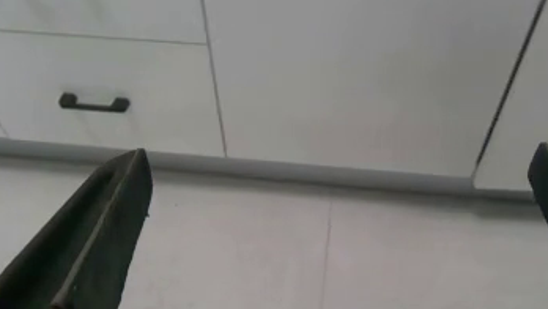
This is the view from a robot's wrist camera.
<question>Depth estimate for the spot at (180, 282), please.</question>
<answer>approximately 787 mm</answer>
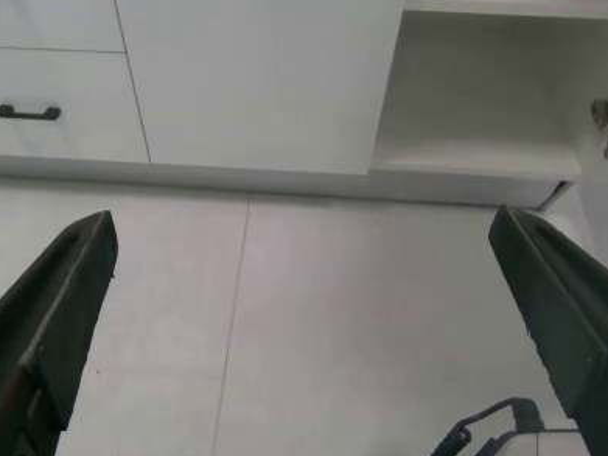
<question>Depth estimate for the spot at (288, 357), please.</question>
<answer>approximately 763 mm</answer>
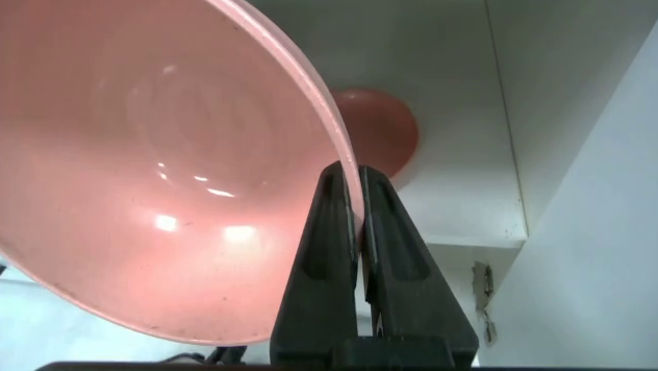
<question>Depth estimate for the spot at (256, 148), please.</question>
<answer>approximately 162 mm</answer>
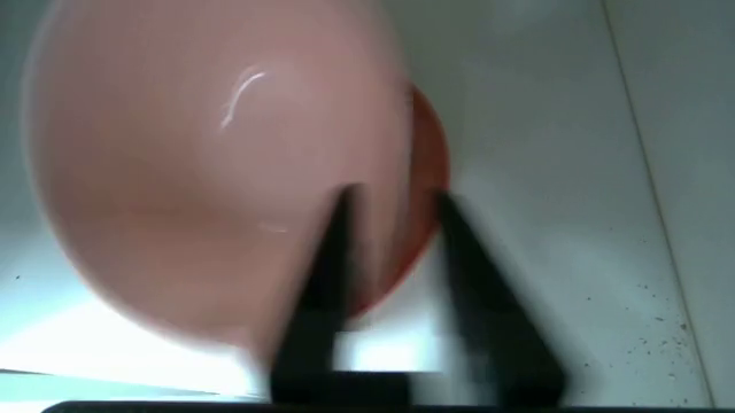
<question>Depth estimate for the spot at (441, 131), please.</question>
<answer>approximately 200 mm</answer>
